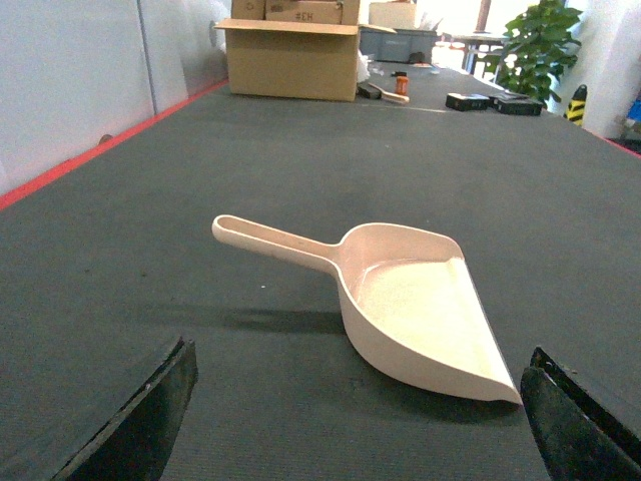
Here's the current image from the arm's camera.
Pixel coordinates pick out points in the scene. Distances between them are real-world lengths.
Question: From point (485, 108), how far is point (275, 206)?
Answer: About 113.5 centimetres, straight-line.

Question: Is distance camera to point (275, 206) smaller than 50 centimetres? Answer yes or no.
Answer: no

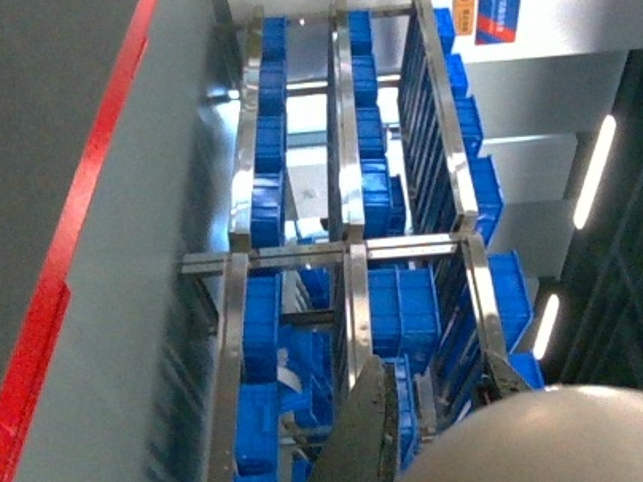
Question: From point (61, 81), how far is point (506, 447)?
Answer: About 38.5 centimetres, straight-line.

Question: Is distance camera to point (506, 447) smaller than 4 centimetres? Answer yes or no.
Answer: no

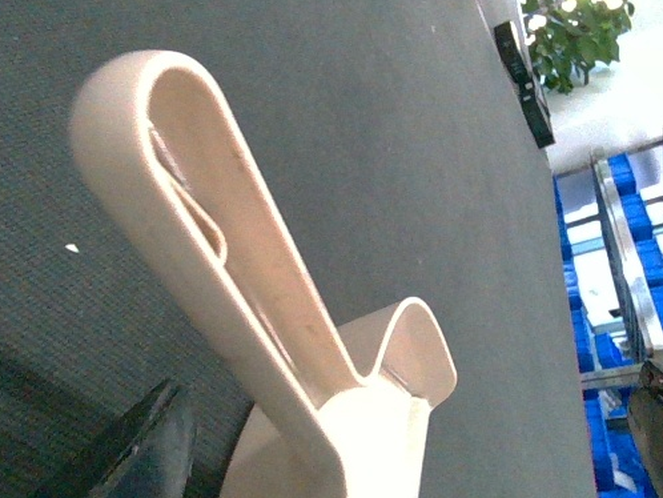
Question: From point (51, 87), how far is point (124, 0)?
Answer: About 6.5 centimetres, straight-line.

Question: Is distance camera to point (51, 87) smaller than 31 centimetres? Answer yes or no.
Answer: yes

